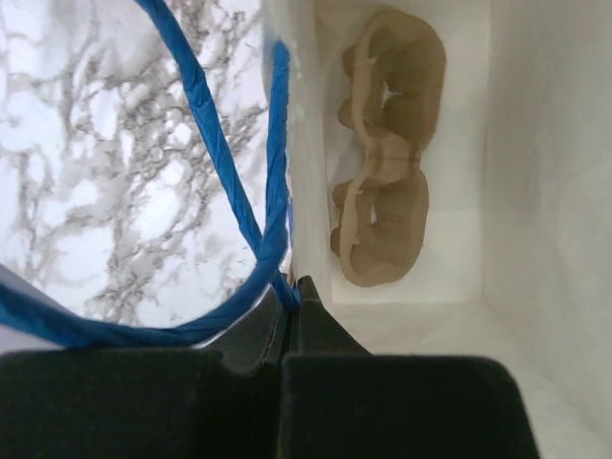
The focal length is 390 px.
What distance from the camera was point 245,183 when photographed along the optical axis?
41.5 cm

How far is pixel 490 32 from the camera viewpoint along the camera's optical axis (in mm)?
325

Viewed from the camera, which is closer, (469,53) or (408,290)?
(469,53)

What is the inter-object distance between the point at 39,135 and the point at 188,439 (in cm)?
54.8

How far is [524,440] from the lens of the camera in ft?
0.10

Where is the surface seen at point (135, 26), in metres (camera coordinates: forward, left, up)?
(0.406, 0.179, 0.213)

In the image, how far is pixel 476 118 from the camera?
13.64 inches

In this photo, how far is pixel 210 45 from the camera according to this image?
39.2 cm

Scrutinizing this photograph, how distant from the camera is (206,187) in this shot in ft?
1.40

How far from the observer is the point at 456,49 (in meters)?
0.34

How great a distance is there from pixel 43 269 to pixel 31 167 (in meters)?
0.13

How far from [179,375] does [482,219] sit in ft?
1.26

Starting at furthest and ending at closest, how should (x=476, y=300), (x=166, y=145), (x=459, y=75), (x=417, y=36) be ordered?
(x=166, y=145) → (x=476, y=300) → (x=459, y=75) → (x=417, y=36)

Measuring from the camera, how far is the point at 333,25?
34.1 cm

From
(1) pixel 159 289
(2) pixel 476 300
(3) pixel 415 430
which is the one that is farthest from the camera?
(1) pixel 159 289

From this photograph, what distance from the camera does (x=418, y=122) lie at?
332mm

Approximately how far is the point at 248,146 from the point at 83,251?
26.4 cm

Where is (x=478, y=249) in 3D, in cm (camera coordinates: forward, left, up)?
(37.7, -17.1, -2.0)

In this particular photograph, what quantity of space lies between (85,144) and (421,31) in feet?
1.26

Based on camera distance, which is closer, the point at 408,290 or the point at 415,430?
the point at 415,430

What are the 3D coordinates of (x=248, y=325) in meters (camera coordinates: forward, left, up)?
(0.093, 0.014, -0.023)

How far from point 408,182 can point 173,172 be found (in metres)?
0.26

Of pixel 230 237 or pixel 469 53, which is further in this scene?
pixel 230 237
